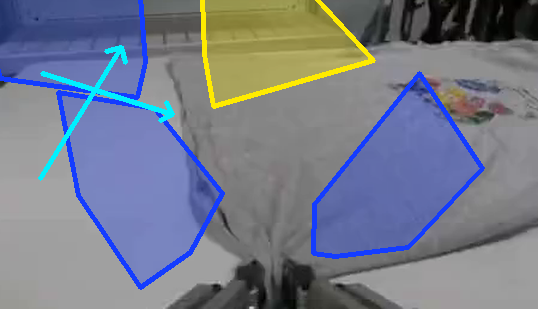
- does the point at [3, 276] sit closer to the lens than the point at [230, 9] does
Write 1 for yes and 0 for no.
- 1
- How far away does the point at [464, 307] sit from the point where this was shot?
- 19.7 centimeters
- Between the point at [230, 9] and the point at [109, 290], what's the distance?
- 97.5 centimeters
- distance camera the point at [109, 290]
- 20.2 centimeters
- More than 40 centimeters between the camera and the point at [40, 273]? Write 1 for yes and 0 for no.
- 0
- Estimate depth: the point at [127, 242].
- 23.4 centimeters
